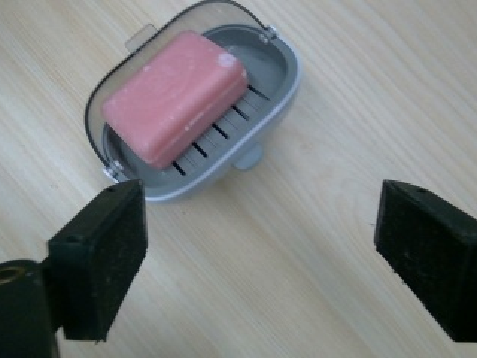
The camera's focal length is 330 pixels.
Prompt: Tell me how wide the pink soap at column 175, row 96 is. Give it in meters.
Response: 0.050 meters

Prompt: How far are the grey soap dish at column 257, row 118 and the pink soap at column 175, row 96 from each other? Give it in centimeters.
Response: 4.7 centimeters

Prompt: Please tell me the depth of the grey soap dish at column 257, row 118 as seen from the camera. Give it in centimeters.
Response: 18.3 centimeters

